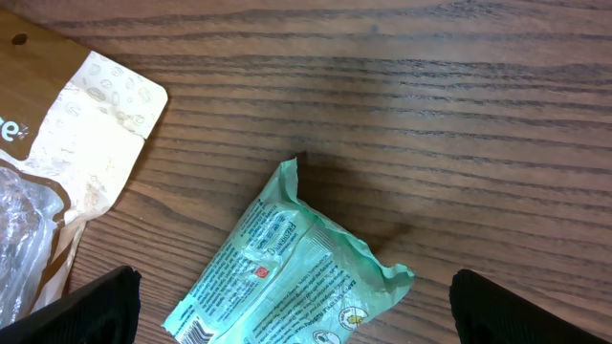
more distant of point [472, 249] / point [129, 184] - Point [129, 184]
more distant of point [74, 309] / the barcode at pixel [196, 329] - The barcode at pixel [196, 329]
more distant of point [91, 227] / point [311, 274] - Point [91, 227]
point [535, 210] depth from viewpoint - 14.1 cm
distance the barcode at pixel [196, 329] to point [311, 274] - 7.0 cm
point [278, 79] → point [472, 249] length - 12.5 cm
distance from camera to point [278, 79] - 15.2 cm
